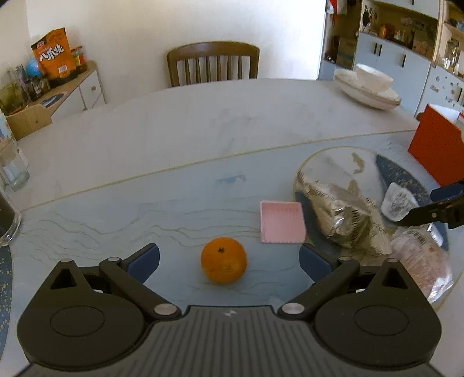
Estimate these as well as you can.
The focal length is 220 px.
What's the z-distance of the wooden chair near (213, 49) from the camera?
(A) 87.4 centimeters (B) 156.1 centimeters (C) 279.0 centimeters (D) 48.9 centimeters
A

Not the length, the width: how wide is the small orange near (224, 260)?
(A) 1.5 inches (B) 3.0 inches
A

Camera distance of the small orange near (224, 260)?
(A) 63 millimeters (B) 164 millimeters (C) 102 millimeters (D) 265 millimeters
B

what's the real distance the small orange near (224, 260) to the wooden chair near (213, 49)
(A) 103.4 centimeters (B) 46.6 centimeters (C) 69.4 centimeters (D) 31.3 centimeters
A

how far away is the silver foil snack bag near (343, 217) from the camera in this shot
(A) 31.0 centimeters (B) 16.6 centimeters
B

